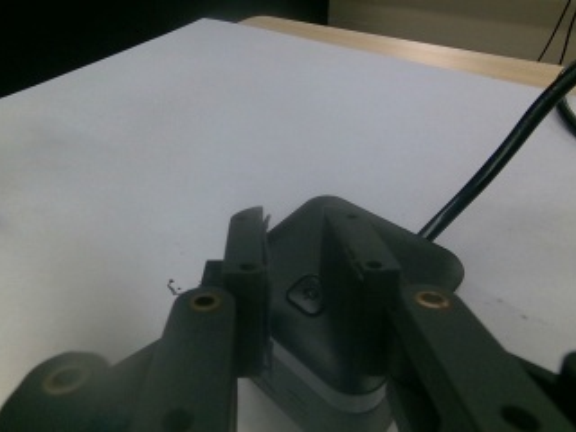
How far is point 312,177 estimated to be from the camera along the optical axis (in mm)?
252

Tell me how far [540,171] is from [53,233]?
295 millimetres

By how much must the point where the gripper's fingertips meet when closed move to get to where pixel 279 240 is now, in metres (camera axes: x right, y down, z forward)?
(-0.003, 0.002, 0.018)

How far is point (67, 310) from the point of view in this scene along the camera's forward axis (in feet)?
0.615

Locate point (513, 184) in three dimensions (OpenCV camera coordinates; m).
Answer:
(0.128, -0.018, 0.232)

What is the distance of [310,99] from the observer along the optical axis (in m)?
0.330

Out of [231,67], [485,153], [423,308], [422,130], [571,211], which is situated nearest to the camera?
[423,308]

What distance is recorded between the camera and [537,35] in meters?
1.198

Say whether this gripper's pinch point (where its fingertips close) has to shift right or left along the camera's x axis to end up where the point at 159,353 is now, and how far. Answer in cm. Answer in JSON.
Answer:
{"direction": "left", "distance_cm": 2.0}

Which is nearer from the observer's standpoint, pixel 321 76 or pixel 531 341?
pixel 531 341

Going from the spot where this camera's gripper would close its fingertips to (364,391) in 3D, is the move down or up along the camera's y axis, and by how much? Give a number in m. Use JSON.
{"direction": "down", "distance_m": 0.029}

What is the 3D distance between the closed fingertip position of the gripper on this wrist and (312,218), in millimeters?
27

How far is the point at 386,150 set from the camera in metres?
0.267

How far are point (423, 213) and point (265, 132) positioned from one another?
13.5 cm

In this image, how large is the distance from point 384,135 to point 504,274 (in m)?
0.129

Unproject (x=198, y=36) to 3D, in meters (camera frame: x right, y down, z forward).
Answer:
(-0.111, -0.223, 0.478)

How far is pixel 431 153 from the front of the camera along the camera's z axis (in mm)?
261

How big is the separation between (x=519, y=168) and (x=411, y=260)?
162 millimetres

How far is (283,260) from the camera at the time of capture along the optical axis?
4.78 inches

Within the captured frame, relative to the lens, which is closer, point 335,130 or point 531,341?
point 531,341

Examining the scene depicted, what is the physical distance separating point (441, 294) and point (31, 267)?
0.726ft

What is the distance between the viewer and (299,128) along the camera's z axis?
29.7cm

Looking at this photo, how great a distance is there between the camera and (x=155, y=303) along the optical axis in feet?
0.615

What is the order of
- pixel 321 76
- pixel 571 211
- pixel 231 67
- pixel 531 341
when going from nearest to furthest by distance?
pixel 531 341
pixel 571 211
pixel 321 76
pixel 231 67

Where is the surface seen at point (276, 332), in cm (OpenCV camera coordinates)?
(-0.3, 3.2, 10.9)

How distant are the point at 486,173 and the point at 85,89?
1.260ft
